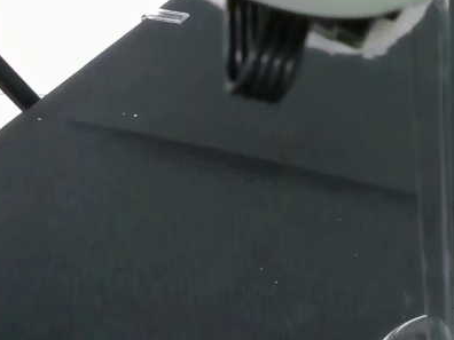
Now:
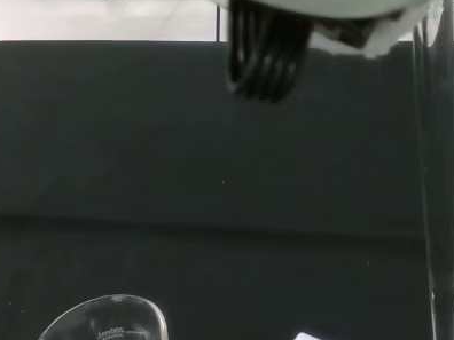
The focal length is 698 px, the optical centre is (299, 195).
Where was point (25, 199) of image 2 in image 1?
[274, 145]
